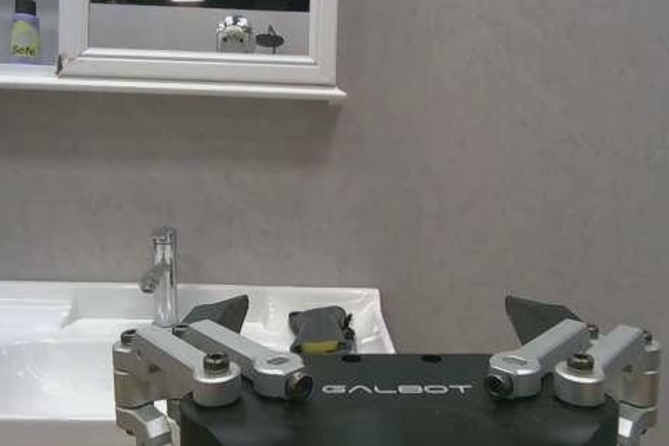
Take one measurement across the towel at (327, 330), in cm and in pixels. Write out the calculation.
Real size ≈ 10.4 cm
Edge pixels: (293, 333), (352, 328)
Size in the image = √((352 - 293)² + (333 - 328)²) = 59 px
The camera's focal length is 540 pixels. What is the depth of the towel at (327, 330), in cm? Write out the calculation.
Depth = focal length × real size / size in the image = 540 × 10.4 / 59 = 95.2 cm
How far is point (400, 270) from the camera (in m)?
1.076
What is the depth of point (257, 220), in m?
1.055
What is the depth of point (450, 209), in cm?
107.5
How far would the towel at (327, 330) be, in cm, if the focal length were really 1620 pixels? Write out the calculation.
Depth = focal length × real size / size in the image = 1620 × 10.4 / 59 = 285.6 cm
